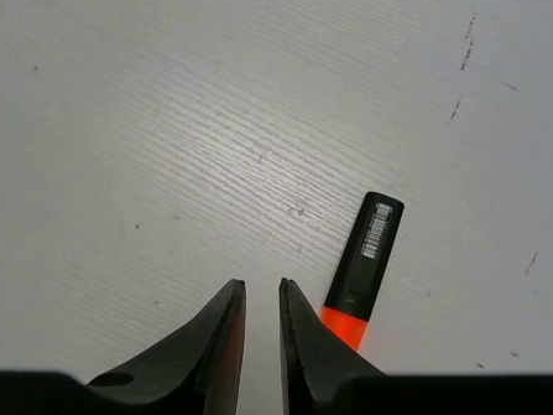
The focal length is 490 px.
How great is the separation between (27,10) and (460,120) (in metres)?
0.281

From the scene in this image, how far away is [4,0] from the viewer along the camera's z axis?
1.034 ft

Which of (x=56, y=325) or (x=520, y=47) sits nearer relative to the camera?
(x=56, y=325)

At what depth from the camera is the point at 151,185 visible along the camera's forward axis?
0.297 m

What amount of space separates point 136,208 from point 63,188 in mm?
47

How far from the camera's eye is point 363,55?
0.309 metres

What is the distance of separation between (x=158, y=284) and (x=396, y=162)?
0.162m

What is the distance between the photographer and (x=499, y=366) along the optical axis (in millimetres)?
280

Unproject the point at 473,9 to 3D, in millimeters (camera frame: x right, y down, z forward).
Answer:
(125, -126, 313)

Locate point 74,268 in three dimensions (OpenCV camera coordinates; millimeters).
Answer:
(-121, 37, 290)

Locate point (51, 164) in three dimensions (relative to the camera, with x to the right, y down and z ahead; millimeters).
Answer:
(-138, -26, 300)

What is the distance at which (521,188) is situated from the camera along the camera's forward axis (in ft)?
0.971

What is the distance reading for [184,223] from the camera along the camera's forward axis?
0.294 m

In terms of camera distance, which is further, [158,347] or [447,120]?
[447,120]

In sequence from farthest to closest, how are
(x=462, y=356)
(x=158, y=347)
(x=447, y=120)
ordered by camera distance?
(x=447, y=120) > (x=462, y=356) > (x=158, y=347)

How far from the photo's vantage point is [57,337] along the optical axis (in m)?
0.284

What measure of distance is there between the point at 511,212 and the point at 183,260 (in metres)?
0.202

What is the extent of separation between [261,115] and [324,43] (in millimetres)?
61

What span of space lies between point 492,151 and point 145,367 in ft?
0.903

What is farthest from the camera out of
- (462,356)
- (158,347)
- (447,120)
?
(447,120)

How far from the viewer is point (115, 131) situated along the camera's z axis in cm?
30.2

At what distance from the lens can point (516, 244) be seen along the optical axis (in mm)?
291
